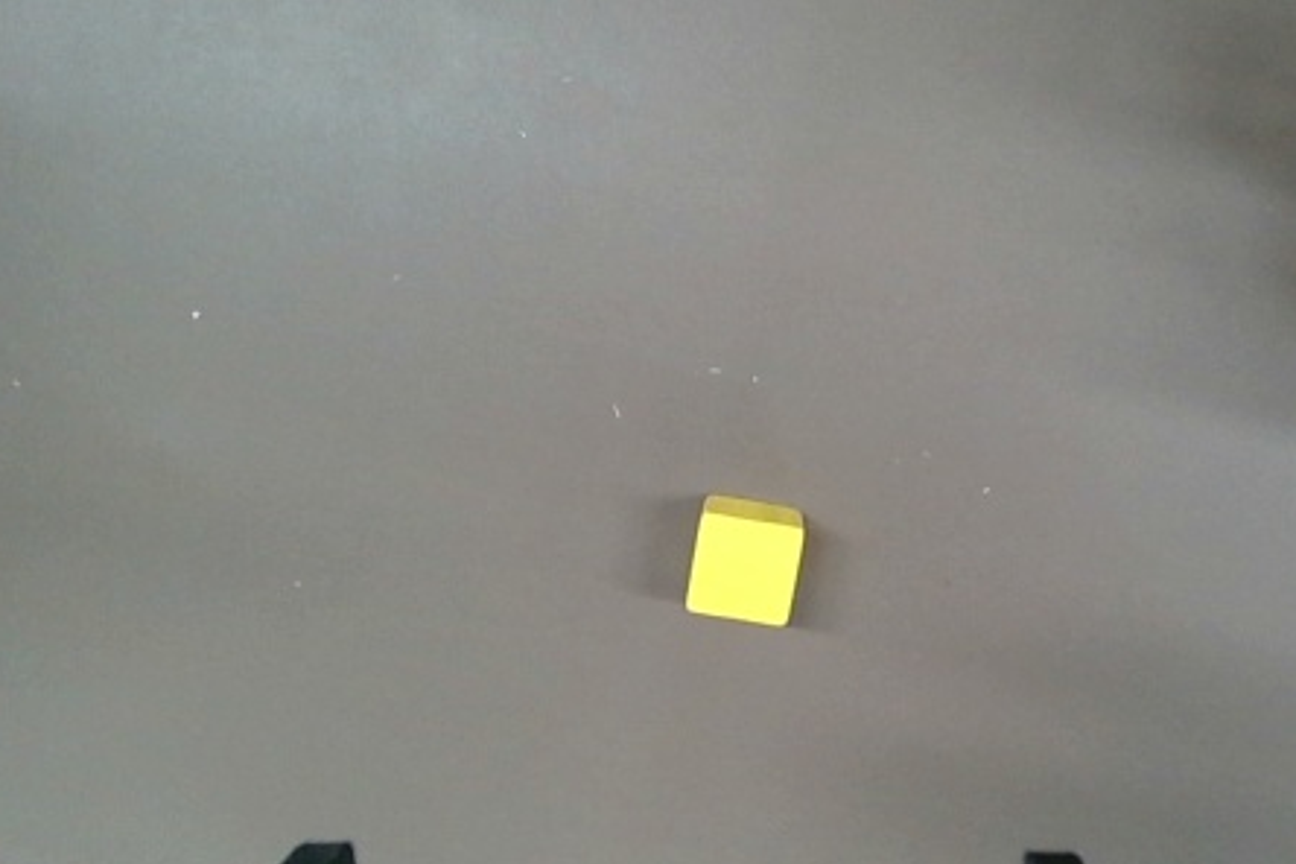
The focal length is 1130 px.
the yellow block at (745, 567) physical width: 4.8 cm
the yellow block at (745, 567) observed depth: 53.7 cm
